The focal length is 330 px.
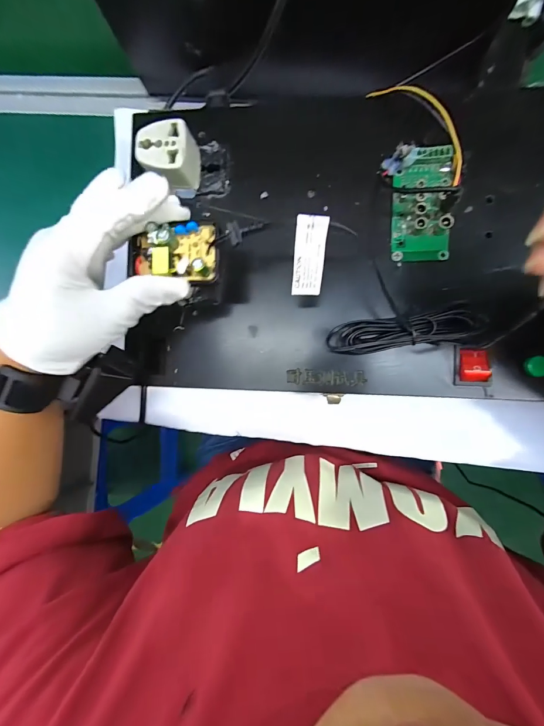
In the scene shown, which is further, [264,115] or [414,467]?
[414,467]

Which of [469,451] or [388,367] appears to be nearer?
[388,367]

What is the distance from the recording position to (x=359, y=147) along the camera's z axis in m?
0.292

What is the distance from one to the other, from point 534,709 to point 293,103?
41.9 centimetres

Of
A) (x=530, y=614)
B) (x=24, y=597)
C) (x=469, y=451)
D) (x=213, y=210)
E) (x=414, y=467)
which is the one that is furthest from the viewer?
(x=414, y=467)

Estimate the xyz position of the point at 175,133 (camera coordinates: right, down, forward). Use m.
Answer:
(-0.070, -0.166, 0.241)

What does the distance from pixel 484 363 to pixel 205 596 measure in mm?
239

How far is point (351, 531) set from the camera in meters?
0.247

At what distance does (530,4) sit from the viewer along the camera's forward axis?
27.1 cm

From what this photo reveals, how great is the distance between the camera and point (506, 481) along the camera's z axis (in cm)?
48.4

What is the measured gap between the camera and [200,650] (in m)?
0.170

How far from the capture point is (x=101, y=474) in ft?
2.302

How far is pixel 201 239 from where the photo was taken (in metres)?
0.214

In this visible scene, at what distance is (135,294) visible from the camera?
0.204m

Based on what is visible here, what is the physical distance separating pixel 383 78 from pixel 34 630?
457mm

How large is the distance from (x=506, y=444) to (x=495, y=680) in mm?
189

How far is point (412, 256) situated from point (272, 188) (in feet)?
0.398

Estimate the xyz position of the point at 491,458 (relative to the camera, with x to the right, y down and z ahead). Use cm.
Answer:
(19.4, 8.5, 29.3)

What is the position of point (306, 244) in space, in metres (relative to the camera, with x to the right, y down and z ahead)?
(0.021, -0.071, 0.199)

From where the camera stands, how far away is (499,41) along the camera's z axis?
289 millimetres

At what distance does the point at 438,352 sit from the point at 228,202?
0.668ft

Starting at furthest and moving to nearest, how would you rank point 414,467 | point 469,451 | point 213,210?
point 414,467 > point 469,451 > point 213,210

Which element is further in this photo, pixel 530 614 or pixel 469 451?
pixel 469 451
